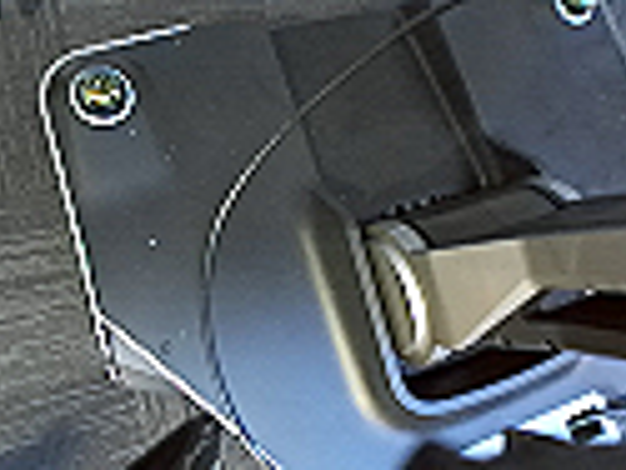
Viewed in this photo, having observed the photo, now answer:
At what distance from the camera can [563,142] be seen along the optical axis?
0.534 meters

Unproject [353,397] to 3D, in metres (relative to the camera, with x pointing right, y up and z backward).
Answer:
(0.035, -0.146, -0.402)

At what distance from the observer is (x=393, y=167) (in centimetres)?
50.1

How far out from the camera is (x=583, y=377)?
47.5 centimetres

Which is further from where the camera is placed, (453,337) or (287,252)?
(287,252)

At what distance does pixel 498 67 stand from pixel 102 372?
65.9 cm

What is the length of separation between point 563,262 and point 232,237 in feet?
0.858

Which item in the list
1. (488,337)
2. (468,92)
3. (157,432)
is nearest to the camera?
(488,337)

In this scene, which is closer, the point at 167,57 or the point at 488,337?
the point at 488,337

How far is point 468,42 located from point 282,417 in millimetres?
451

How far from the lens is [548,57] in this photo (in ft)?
1.818

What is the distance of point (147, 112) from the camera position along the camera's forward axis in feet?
1.355

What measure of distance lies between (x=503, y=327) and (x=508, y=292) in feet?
0.107

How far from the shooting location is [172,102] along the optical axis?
0.423 meters

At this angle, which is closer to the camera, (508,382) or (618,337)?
(618,337)

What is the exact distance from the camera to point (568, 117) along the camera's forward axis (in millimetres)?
543

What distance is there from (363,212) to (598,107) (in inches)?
12.61

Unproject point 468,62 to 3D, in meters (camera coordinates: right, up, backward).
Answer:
(0.172, 0.193, -0.523)

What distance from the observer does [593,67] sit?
1.870ft

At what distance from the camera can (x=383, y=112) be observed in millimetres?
520

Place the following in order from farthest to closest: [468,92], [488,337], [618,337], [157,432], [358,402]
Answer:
1. [157,432]
2. [468,92]
3. [358,402]
4. [488,337]
5. [618,337]

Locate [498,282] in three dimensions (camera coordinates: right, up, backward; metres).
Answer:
(0.116, -0.030, -0.292)

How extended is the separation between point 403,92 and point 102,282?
0.386m
